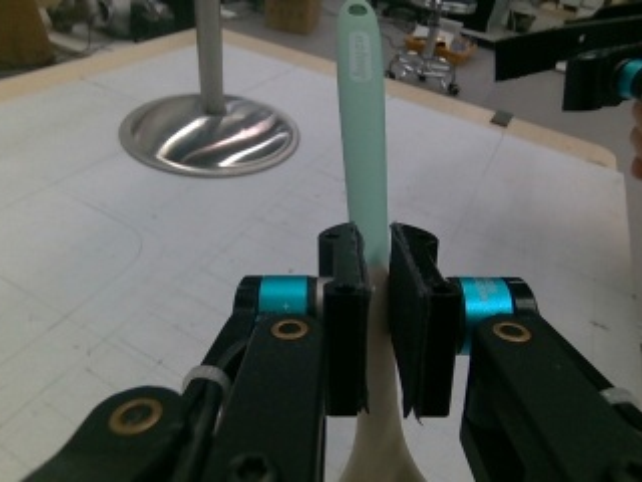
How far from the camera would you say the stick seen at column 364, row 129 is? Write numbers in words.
twelve centimetres
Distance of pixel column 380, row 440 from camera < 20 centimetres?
yes
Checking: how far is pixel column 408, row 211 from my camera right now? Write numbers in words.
thirty-two centimetres
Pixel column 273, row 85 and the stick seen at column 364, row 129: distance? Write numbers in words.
thirty-nine centimetres
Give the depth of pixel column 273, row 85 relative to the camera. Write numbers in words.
forty-seven centimetres
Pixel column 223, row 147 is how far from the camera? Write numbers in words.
thirty-five centimetres
